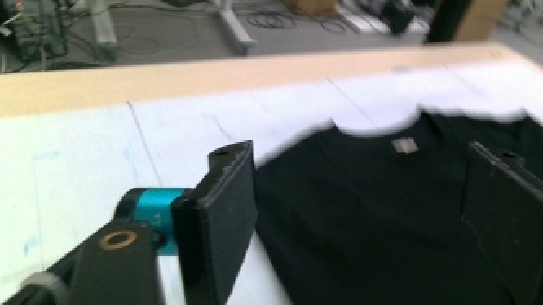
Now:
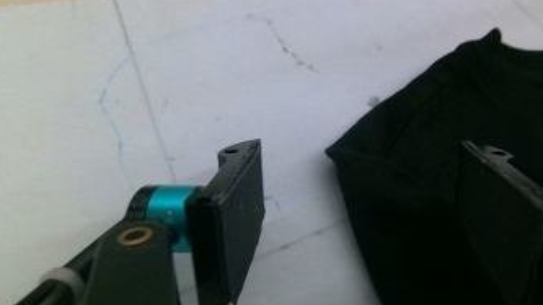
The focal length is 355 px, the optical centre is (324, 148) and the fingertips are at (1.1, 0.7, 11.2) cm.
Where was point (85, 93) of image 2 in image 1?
[116, 150]
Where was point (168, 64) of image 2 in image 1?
[160, 138]
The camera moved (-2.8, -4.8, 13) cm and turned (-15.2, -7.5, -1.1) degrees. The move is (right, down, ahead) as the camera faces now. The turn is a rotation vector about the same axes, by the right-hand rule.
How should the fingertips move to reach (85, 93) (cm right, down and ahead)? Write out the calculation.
In image 1: (116, 150)
Lens distortion: small
Corrected for the turn = (116, 150) rotated by (15.2, 7.5, 1.1) degrees = (169, 53)
Disparity in x = 169 - 85 = 84 px
Pixels from centre = 169 - 324 = -155 px
Depth = (focal length * move right - pixels from centre * move ahead) / disparity = (355 * (-2.8) - (-155) * 13) / 84 = (-994 - (-2015)) / 84 = 1021 / 84 = 12.2 cm
Right of the camera = (x - centre x) * depth / focal length = (85 - 324) * 12.2 / 355 = -8.2 cm
Down from the camera = (y - centre y) * depth / focal length = (93 - 148) * 12.2 / 355 = -1.9 cm
Offset = (right, down, depth) - fingertips = (-8.2, -1.9, 12.2) - (1.1, 0.7, 11.2) = (-9.3, -2.6, 1.0) cm
Between the fingers? no
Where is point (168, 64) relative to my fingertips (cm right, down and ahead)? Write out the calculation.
In image 1: (160, 138)
Lens distortion: too large to triangulate
Depth by eye ≈ 13.5 cm
Right of the camera = (x - centre x) * depth / focal length = (168 - 324) * 13.5 / 355 = -5.9 cm
Down from the camera = (y - centre y) * depth / focal length = (64 - 148) * 13.5 / 355 = -3.2 cm
Offset = (right, down, depth) - fingertips = (-5.9, -3.2, 13.5) - (1.1, 0.7, 11.2) = (-7.0, -3.9, 2.3) cm
Between the fingers? no
